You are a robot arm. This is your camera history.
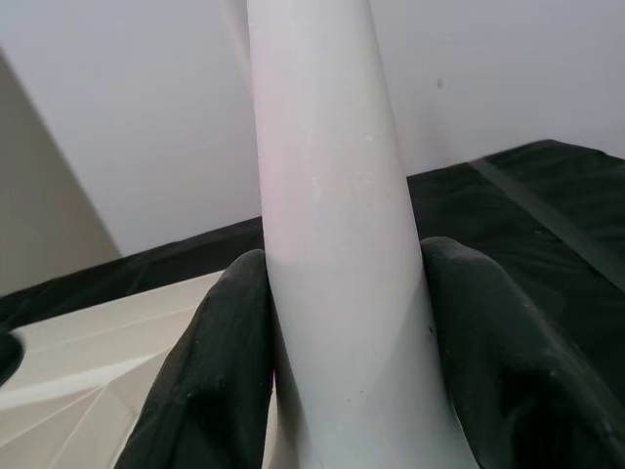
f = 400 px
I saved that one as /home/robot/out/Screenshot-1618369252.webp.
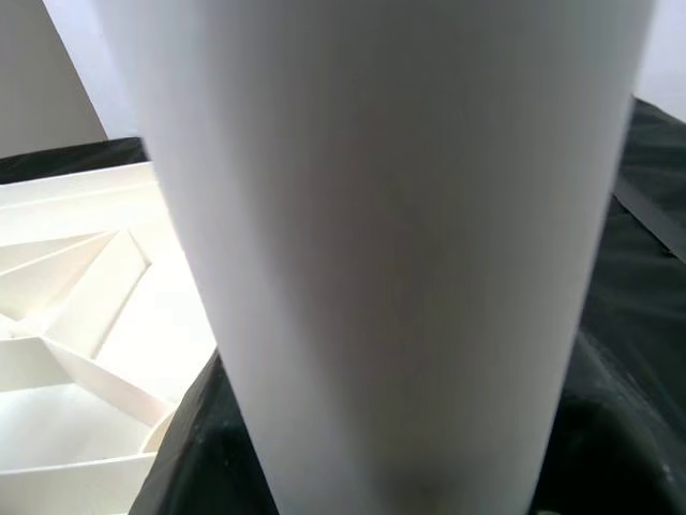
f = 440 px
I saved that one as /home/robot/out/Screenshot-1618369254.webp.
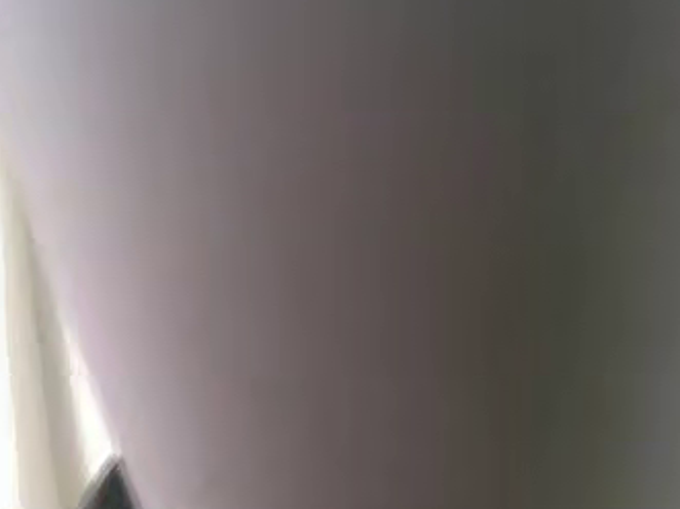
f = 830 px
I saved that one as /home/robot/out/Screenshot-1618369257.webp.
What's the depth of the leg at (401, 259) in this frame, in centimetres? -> Roughly 4.7 centimetres.
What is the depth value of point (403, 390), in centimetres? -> Roughly 5.0 centimetres.
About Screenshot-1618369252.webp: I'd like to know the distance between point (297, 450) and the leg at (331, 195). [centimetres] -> Straight line: 4.6 centimetres.
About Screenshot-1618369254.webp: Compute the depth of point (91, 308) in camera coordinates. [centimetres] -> Close to 27.8 centimetres.
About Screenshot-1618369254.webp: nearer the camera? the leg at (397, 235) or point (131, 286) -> Should be the leg at (397, 235).
